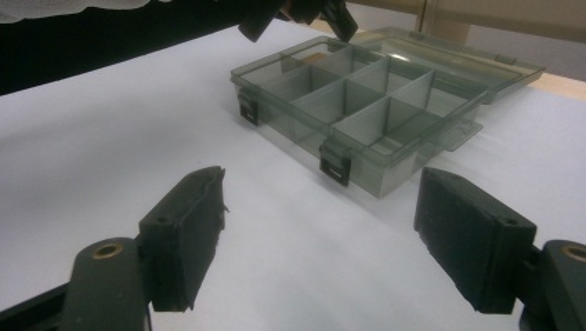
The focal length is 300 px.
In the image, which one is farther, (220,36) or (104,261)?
(220,36)

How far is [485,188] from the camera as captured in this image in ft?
0.708

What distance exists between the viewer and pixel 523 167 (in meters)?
0.228

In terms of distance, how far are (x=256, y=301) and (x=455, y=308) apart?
0.351 ft

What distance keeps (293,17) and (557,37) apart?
151.1 cm

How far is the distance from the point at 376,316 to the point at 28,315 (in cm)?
14.8

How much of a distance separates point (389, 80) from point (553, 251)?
274 mm

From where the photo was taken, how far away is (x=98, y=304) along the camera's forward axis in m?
0.050

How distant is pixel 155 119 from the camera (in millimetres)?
324

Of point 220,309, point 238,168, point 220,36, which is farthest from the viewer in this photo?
point 220,36

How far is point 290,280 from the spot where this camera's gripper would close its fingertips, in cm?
8.7

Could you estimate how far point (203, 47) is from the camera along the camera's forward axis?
48.1 cm

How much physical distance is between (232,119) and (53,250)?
184mm

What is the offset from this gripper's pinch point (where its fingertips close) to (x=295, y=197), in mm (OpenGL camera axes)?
(-7, -15, -112)

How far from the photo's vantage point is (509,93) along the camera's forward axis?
0.304 meters

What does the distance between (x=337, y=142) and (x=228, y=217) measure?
0.308 ft

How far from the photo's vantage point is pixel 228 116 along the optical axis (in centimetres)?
31.7

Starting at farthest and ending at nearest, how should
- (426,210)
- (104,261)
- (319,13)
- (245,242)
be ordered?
(319,13) > (245,242) > (426,210) > (104,261)

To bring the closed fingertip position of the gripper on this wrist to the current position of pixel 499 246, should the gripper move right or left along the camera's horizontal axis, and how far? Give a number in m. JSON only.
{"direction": "right", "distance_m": 0.037}

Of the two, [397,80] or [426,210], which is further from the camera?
[397,80]

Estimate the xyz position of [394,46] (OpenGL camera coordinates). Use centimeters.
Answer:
(14.5, 17.1, -42.3)

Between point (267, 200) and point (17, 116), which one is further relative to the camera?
point (17, 116)

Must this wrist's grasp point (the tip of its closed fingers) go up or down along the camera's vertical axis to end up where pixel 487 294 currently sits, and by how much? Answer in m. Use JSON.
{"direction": "down", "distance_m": 0.022}

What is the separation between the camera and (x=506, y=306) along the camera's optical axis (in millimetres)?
71

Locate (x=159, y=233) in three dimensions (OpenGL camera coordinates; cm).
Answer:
(-2.9, -1.5, -6.6)

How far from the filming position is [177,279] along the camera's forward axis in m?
0.069

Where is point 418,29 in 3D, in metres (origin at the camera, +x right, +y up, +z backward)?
(0.695, 0.760, -1.646)
